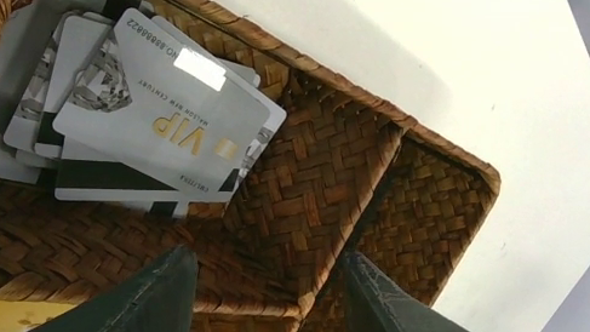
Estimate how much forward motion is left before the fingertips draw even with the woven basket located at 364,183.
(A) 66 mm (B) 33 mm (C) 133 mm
(A) 66 mm
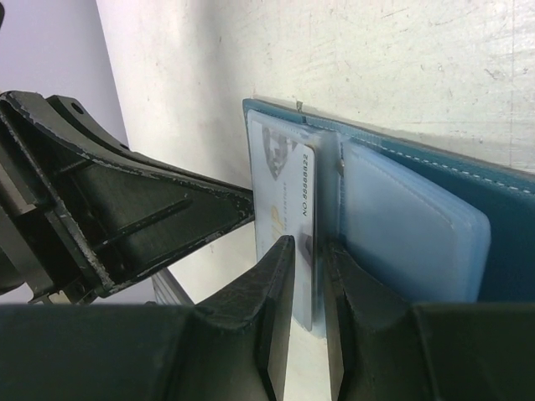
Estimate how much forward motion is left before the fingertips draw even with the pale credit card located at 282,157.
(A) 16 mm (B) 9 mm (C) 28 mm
(C) 28 mm
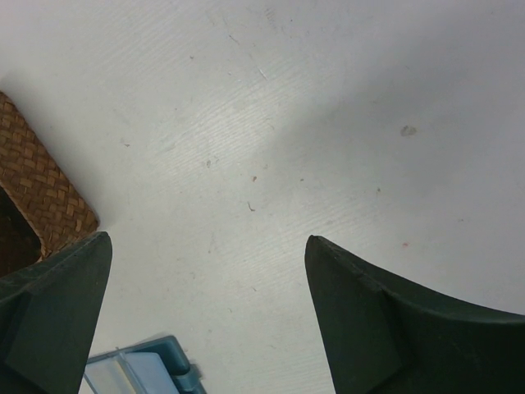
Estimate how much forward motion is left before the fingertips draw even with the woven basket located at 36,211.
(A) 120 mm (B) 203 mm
(A) 120 mm
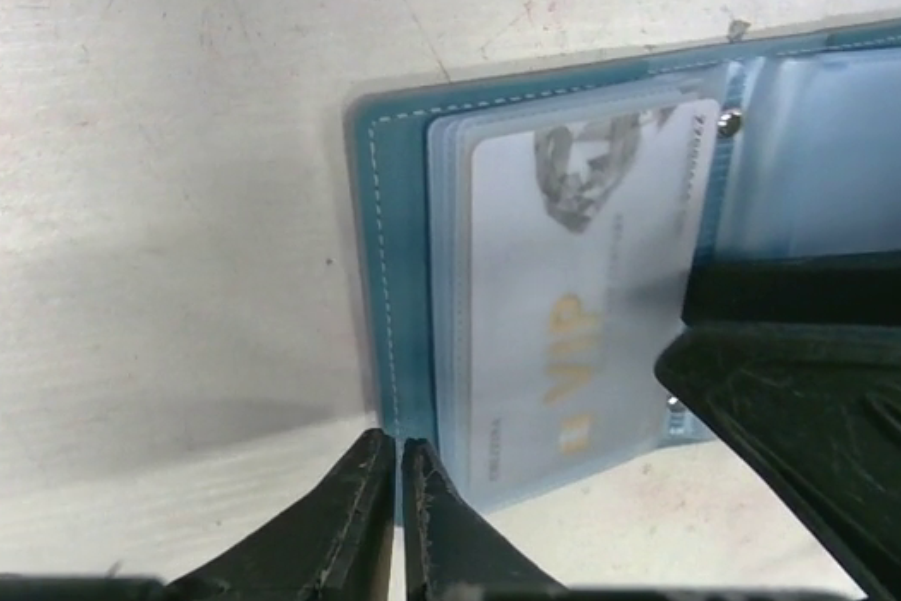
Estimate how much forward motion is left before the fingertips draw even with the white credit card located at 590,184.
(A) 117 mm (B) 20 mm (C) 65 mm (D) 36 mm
(D) 36 mm
